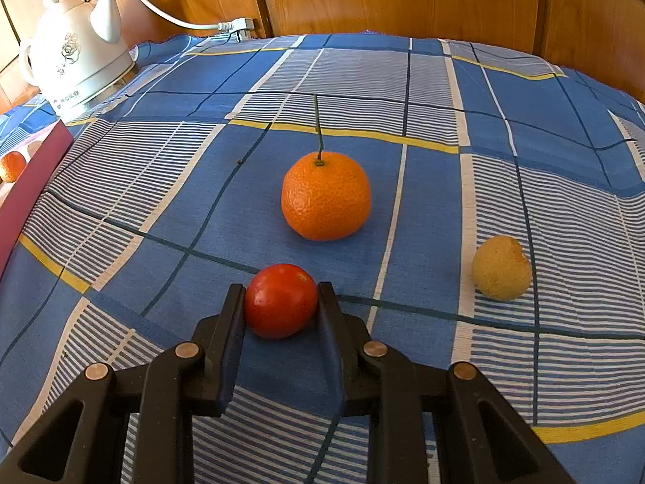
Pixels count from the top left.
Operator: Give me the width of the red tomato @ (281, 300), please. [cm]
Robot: 2.7 cm
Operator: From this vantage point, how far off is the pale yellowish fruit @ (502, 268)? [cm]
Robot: 9.3 cm
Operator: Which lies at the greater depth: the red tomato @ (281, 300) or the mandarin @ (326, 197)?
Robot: The mandarin
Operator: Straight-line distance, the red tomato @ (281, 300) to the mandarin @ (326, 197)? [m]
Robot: 0.047 m
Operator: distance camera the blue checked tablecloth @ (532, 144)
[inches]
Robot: 6.0 in
